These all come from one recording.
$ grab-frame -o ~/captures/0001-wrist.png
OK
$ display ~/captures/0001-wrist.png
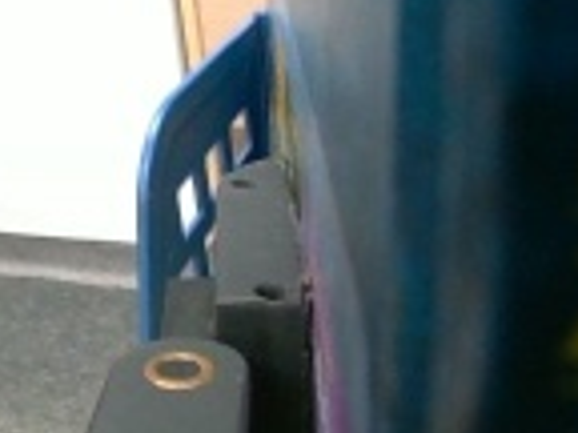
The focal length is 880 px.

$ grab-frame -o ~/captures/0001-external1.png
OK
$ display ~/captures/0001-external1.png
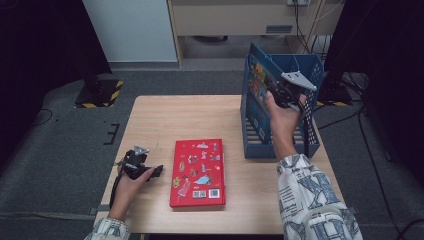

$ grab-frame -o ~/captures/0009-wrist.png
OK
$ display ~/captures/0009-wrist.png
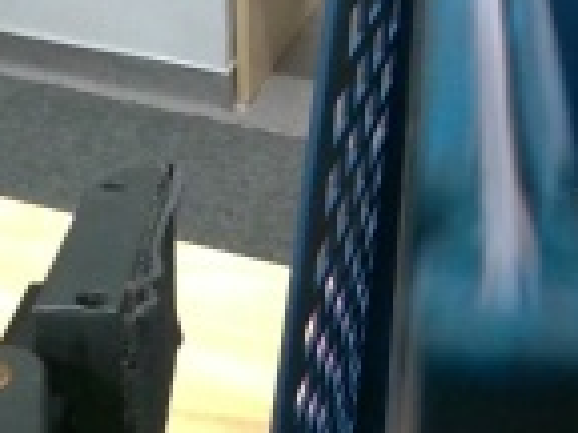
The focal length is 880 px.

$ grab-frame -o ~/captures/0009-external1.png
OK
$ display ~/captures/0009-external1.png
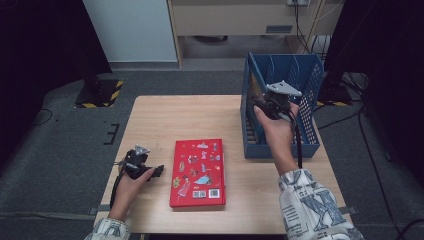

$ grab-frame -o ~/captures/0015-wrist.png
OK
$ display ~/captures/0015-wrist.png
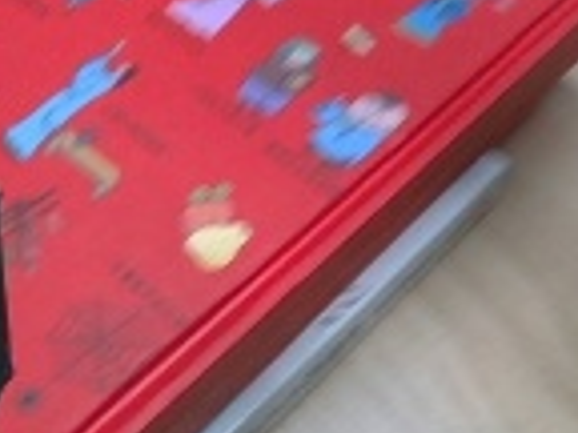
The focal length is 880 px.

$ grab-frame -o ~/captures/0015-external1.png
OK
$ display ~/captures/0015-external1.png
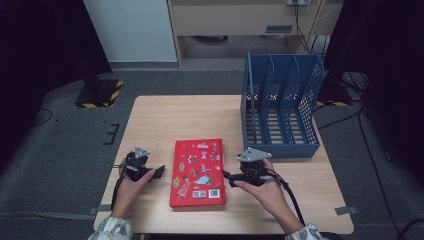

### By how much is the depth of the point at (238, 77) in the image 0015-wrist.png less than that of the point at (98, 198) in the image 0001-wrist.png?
4.9 ft

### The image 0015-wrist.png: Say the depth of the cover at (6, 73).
0.6 ft

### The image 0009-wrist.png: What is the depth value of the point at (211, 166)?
5.1 ft

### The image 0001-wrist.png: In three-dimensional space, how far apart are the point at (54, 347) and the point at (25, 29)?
1.9 ft

